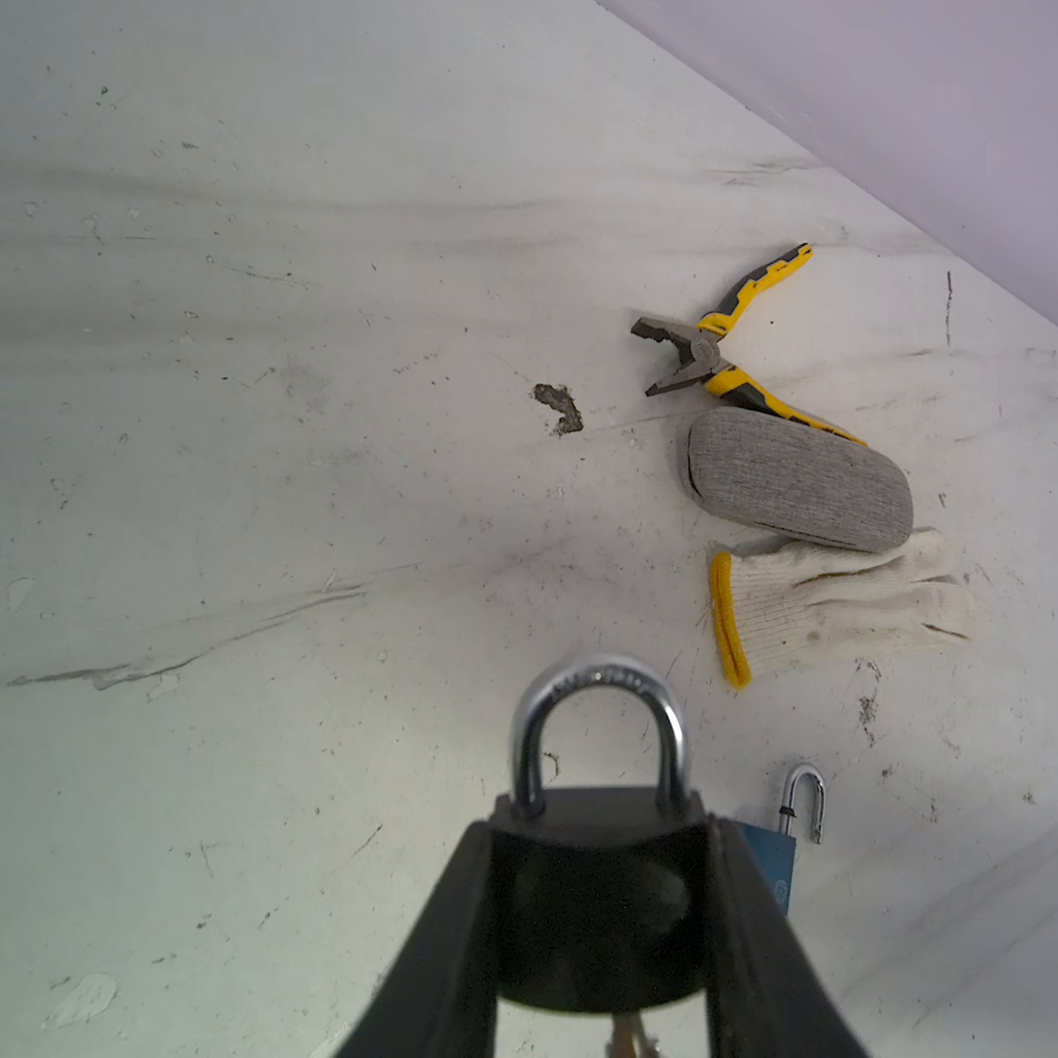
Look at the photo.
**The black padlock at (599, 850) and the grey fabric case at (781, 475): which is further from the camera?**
grey fabric case

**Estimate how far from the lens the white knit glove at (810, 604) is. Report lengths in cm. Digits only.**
34.7

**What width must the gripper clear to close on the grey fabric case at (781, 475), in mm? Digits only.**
60

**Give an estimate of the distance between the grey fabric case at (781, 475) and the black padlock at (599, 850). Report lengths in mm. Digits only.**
271

